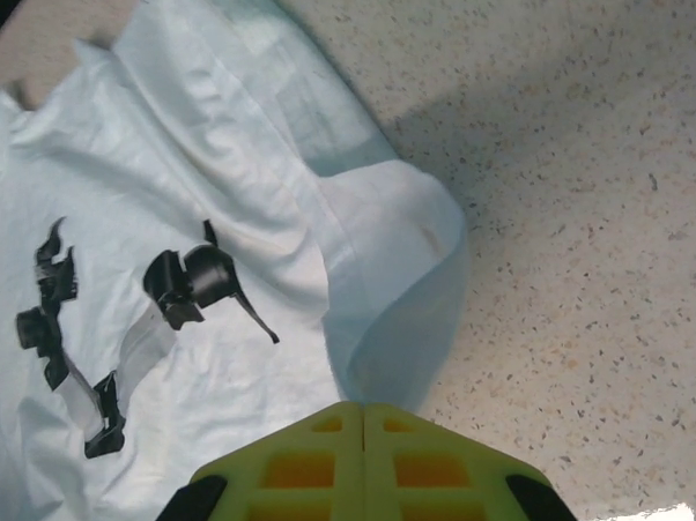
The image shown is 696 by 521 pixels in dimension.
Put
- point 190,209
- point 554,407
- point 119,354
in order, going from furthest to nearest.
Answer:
point 119,354 → point 190,209 → point 554,407

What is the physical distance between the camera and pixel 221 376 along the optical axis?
313mm

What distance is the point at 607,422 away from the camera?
200 millimetres

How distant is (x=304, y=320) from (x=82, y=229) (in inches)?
9.74

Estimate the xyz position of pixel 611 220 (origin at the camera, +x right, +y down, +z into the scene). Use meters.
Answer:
(0.120, -0.018, 0.202)

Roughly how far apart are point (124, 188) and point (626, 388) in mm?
372

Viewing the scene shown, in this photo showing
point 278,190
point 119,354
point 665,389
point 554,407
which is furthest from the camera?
point 119,354

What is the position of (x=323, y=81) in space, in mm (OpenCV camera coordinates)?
(-15, -112, 281)

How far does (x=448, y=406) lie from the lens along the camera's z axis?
23.6 cm

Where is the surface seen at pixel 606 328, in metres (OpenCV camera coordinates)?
(0.117, 0.031, 0.201)

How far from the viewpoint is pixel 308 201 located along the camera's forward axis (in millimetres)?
279

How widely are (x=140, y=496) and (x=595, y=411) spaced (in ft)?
1.078

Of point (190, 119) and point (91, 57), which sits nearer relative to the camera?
point (190, 119)

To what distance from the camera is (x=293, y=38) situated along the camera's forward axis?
0.294 m

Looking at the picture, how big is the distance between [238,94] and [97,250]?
18.8cm

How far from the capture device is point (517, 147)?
0.223m

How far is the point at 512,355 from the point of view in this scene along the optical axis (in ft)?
0.725

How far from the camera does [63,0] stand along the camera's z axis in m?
0.431

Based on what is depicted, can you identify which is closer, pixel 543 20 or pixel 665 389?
pixel 665 389

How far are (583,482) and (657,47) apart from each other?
0.652ft

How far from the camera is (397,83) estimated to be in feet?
0.843

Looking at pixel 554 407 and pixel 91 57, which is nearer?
pixel 554 407

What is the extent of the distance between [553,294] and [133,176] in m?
0.324
